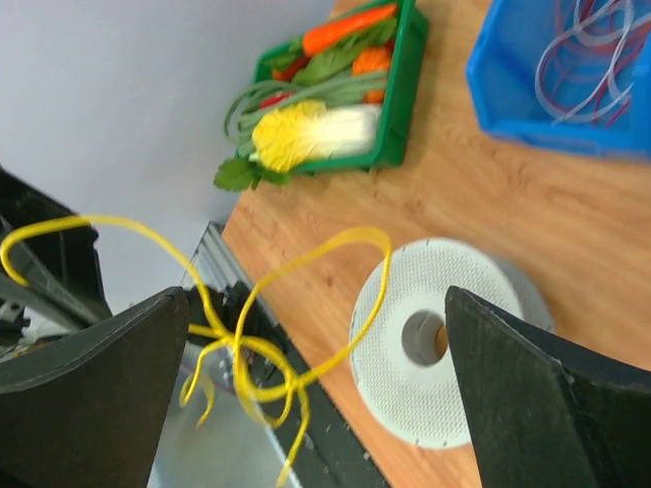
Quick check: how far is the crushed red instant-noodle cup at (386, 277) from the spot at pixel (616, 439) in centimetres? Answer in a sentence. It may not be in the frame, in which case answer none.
none
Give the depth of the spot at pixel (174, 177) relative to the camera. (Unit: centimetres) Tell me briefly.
Maybe 87.2 cm.
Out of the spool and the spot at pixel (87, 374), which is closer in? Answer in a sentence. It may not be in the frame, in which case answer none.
That's the spot at pixel (87, 374).
